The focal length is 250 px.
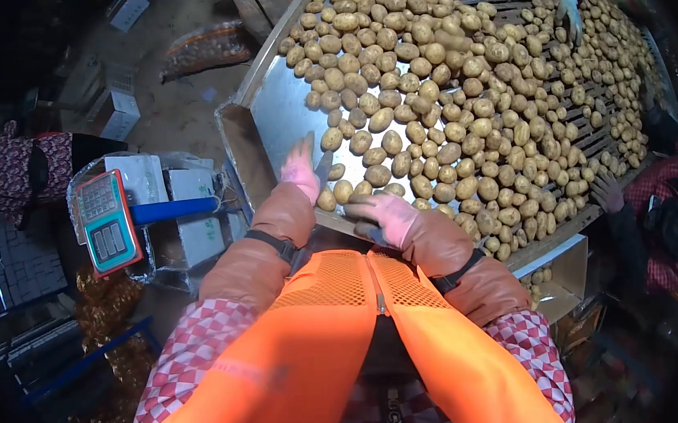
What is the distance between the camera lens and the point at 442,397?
0.13 m

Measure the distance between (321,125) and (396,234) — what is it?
30.9cm

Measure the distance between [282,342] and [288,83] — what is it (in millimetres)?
557

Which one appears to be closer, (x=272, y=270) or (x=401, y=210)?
(x=272, y=270)

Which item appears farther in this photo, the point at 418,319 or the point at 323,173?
the point at 323,173

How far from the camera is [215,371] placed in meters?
0.15

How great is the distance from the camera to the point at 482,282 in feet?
1.06

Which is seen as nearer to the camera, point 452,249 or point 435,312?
point 435,312

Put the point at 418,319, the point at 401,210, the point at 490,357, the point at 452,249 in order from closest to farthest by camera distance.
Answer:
the point at 490,357 → the point at 418,319 → the point at 452,249 → the point at 401,210

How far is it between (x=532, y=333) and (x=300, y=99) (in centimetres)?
63.5

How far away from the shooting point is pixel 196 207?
3.005 feet

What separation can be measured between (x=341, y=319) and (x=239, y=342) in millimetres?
102

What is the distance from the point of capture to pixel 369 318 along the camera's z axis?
0.747 feet

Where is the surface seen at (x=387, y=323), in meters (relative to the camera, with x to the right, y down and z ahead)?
(0.048, 0.108, 0.219)

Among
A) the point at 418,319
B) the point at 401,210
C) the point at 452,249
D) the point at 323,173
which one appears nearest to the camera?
the point at 418,319

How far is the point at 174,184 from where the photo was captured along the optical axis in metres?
0.79

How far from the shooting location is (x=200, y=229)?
3.056 feet

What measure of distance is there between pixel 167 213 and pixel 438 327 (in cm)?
90.7

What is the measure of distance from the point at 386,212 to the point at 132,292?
1.98m

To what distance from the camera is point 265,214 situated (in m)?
0.41

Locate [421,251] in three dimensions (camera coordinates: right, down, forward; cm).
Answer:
(13.6, 6.6, 38.7)

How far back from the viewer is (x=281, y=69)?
1.755 ft

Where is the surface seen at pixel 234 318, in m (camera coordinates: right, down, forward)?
(-0.124, 0.129, 0.258)
